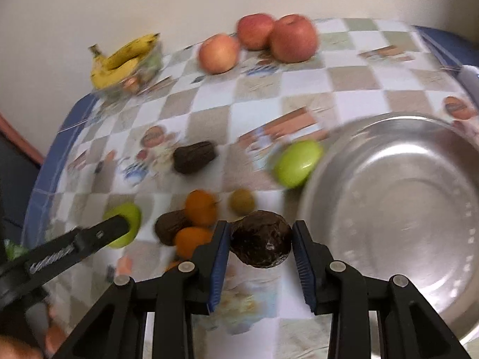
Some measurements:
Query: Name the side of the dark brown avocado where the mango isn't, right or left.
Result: Right
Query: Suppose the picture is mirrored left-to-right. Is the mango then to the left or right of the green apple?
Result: Right
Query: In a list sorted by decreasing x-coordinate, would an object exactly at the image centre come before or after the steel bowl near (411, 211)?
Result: After
